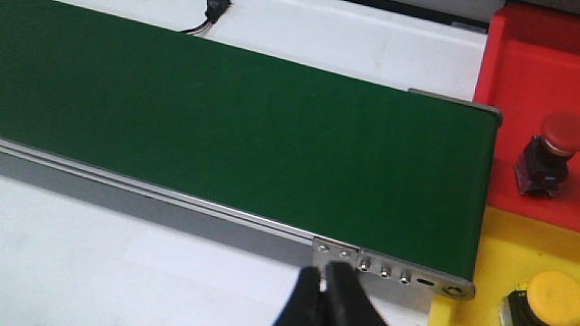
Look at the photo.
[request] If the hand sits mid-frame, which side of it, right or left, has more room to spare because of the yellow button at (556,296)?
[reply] Left
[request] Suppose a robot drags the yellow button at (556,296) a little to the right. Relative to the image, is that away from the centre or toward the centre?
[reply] Away from the centre
